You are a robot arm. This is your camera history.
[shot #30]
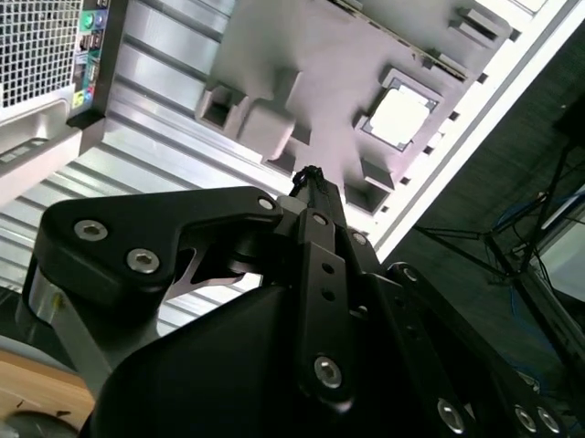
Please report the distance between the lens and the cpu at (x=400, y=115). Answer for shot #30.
The camera is 13.0 in from the cpu at (x=400, y=115).
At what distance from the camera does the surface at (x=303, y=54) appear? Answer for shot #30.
Estimated at 12.8 in.
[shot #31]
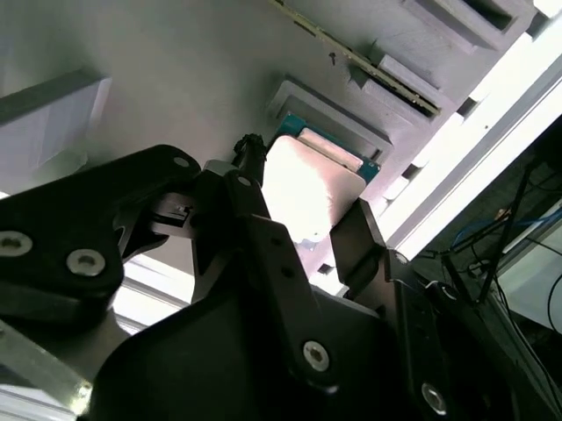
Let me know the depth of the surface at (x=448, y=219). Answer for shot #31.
That's 7.7 in.
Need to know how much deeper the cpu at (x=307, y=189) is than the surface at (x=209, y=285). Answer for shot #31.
It's 2.0 in deeper.
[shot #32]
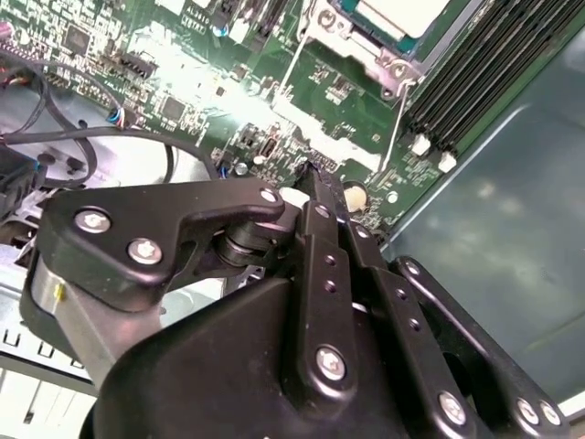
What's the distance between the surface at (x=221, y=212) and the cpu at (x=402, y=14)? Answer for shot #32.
About 5.7 in apart.
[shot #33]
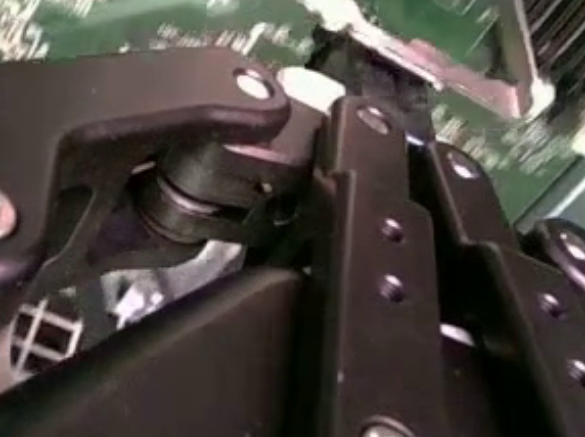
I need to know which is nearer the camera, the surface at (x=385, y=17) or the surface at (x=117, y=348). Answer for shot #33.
Pretty sure it's the surface at (x=117, y=348).
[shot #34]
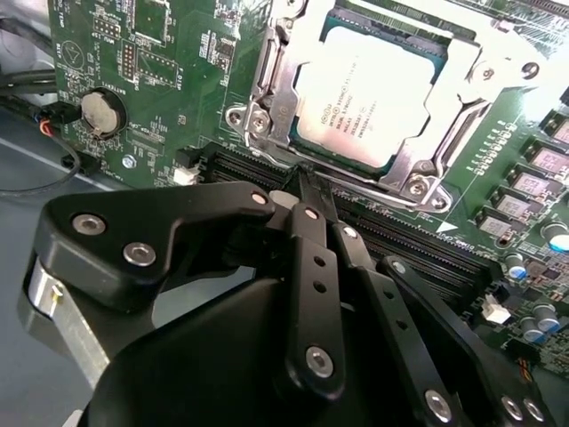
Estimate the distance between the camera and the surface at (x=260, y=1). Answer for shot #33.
Roughly 7.9 in from the viewpoint.
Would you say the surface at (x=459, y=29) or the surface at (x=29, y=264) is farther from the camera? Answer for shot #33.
The surface at (x=459, y=29) lies farther out.
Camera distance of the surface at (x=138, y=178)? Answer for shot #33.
I'd say 4.5 in.
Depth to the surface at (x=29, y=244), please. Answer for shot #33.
Approximately 2.9 in.
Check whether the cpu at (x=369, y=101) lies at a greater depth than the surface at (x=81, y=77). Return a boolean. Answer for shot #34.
false
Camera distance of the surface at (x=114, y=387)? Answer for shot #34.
I'd say 2.1 in.
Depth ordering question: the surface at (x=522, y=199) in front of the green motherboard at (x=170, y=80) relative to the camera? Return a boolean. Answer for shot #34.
true
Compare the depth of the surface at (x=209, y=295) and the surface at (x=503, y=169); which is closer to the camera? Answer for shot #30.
The surface at (x=209, y=295) is closest.
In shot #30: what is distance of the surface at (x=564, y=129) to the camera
About 44.7 in from the camera.
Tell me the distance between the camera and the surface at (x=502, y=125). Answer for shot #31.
I'd say 6.6 in.
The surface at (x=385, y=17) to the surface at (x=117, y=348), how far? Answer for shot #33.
Roughly 5.8 in in a straight line.
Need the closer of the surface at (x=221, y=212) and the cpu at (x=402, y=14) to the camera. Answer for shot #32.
Going with the surface at (x=221, y=212).
